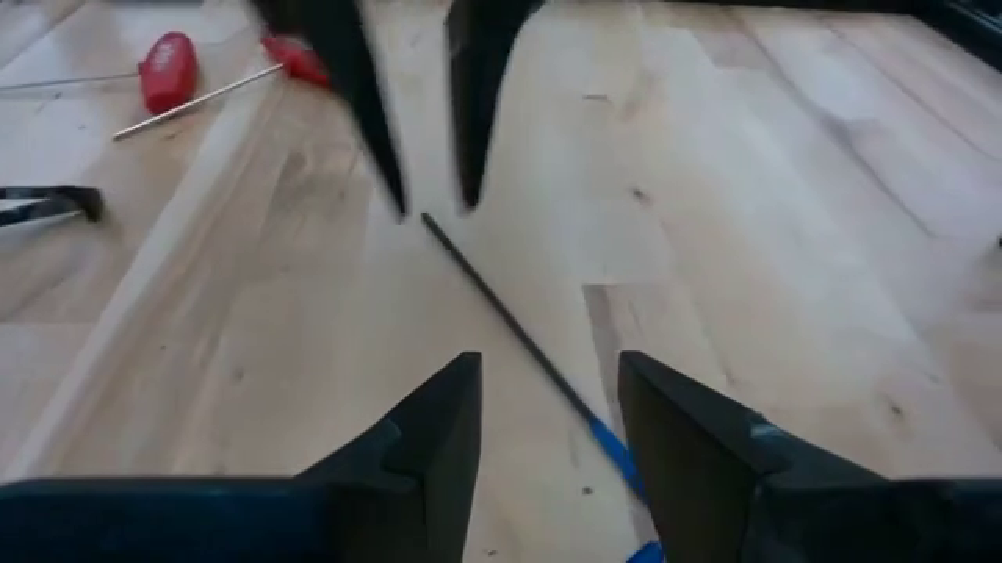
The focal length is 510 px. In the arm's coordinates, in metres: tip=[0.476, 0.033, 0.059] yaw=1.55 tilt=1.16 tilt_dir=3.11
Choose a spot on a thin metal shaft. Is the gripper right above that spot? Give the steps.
Thin metal shaft: pixel (199, 100)
Going straight down, the gripper lands at: (533, 484)
Offset right in the picture: about -0.177 m
Offset up in the picture: about 0.200 m
Picture right, in the arm's axes = (cos(yaw), sin(yaw)) = (cos(1.55), sin(1.55)) = (0.021, 1.000)
Picture up, in the arm's axes = (-sin(yaw), cos(yaw)) = (-1.000, 0.021)
Move = offset right * picture right + offset up * picture up = -0.177 * (0.021, 1.000) + 0.200 * (-1.000, 0.021) = (-0.204, -0.173) m
New position = tip + move = (0.476, 0.033) + (-0.204, -0.173) = (0.272, -0.140) m
Length of the move = sqrt((-0.204)^2 + (-0.173)^2) = 0.267 m
Lined up (within 0.02 m)? 0.267 >= 0.02, so no
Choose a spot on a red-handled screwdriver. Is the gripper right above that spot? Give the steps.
Red-handled screwdriver: pixel (168, 68)
Going straight down, the gripper lands at: (533, 484)
Offset right in the picture: about -0.192 m
Offset up in the picture: about 0.210 m
Picture right, in the arm's axes = (cos(yaw), sin(yaw)) = (cos(1.55), sin(1.55)) = (0.021, 1.000)
Picture up, in the arm's axes = (-sin(yaw), cos(yaw)) = (-1.000, 0.021)
Move = offset right * picture right + offset up * picture up = -0.192 * (0.021, 1.000) + 0.210 * (-1.000, 0.021) = (-0.214, -0.188) m
New position = tip + move = (0.476, 0.033) + (-0.214, -0.188) = (0.262, -0.155) m
Length of the move = sqrt((-0.214)^2 + (-0.188)^2) = 0.285 m
Lined up (within 0.02 m)? 0.285 >= 0.02, so no
